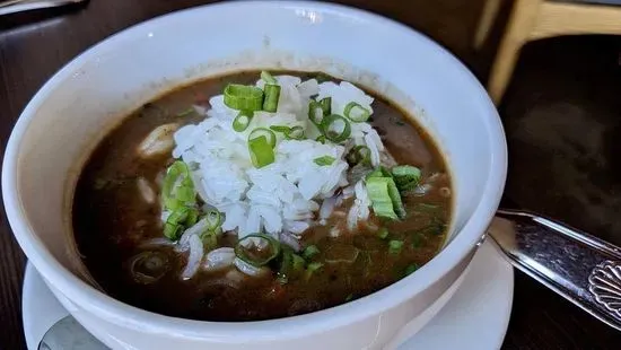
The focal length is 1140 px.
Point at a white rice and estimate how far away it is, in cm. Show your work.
Location: (278, 180)
Edge pixels: (163, 218), (370, 110)
Apparent span = √((370 − 163)² + (218 − 110)²) = 233 px
Physical span ≈ 5.6 cm
Depth = focal length × physical span / apparent span = 1140 × 5.6 / 233 = 27.4 cm
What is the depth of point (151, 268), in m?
0.264
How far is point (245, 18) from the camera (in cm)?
31.2
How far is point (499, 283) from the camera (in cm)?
26.8
